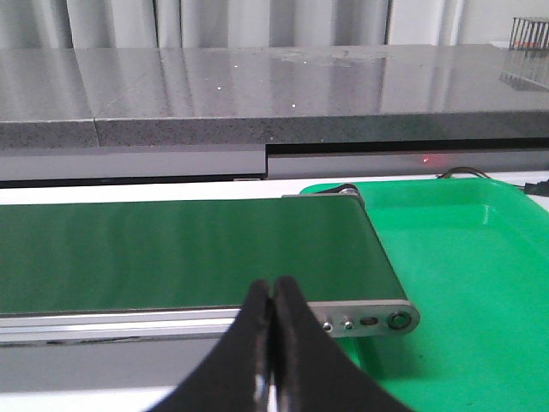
In the depth comparison of pixel (401, 118) and pixel (268, 204), the closer one is pixel (268, 204).
In the depth comparison of pixel (190, 130) and pixel (511, 397), the closer one is pixel (511, 397).
In the depth comparison of pixel (539, 352) and pixel (492, 243), the closer one is pixel (539, 352).
Pixel (535, 55) appears at a camera distance of 98 centimeters.
